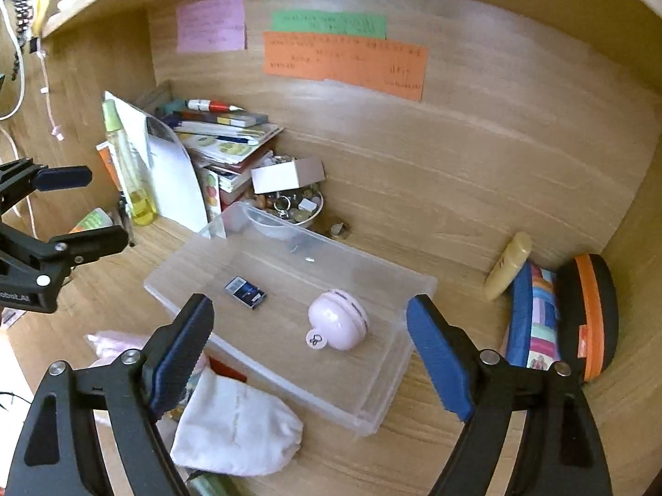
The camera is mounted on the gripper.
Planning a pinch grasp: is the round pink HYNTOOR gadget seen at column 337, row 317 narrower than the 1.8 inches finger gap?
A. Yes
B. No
B
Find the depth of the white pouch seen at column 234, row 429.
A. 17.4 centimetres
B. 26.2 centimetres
A
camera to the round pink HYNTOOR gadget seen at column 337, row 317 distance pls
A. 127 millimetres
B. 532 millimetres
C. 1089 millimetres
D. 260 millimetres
D
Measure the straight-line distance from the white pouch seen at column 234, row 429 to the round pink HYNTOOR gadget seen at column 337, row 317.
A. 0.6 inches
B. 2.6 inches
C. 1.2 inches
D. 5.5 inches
D
